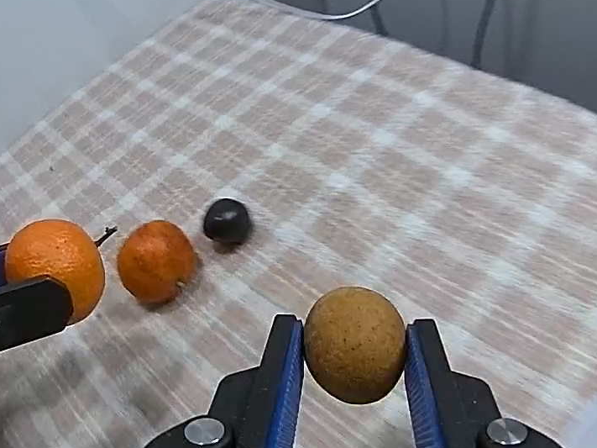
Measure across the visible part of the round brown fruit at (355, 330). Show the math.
True size ≈ 2.8 cm
Edges: (355, 286), (355, 404)
Size in pixels = 404 − 286 = 118 px
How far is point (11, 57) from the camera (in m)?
0.33
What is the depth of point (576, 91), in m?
0.43
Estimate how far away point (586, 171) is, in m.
0.25
